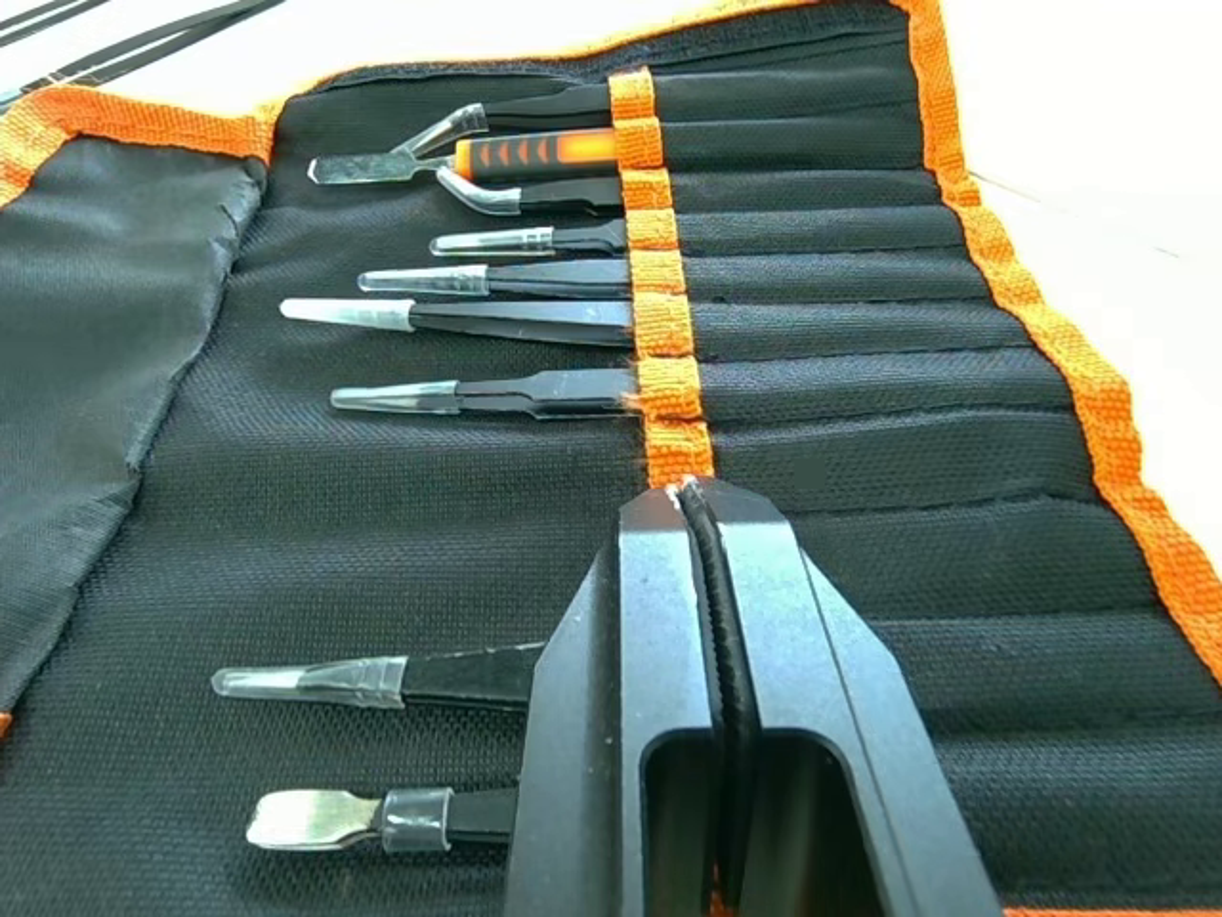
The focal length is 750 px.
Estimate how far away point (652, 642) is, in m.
0.066
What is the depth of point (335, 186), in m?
0.177
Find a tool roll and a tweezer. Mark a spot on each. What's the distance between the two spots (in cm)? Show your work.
Tool roll: at (846, 354), depth ≈ 13.4 cm
Tweezer: at (596, 277), depth ≈ 15.2 cm
Difference in the image plane ≈ 4.9 cm
Depth difference = 15.2 - 13.4 = 1.8 cm
Straight-line distance = sqrt(difference in the image plane^2 + depth difference^2) = sqrt(4.9^2 + 1.8^2) = 5.2 cm
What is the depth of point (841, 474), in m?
0.117
